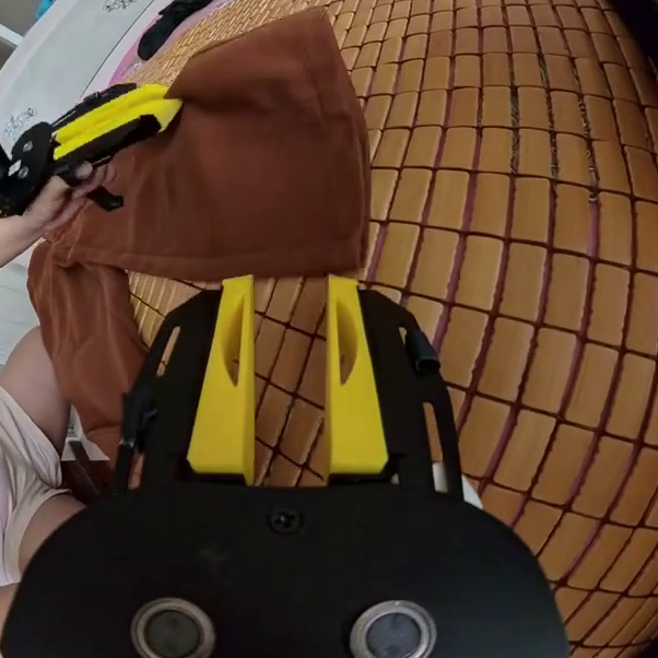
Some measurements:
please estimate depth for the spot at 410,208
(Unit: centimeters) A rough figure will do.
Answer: 16 centimeters or so.
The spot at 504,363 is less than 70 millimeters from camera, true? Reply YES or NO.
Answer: NO
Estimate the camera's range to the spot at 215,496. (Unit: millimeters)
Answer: Close to 51 millimeters.
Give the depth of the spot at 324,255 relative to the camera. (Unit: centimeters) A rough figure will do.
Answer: Its depth is about 18 centimeters.
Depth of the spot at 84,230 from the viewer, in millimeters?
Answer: Roughly 375 millimeters.
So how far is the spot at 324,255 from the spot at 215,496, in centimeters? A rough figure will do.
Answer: The distance is about 15 centimeters.
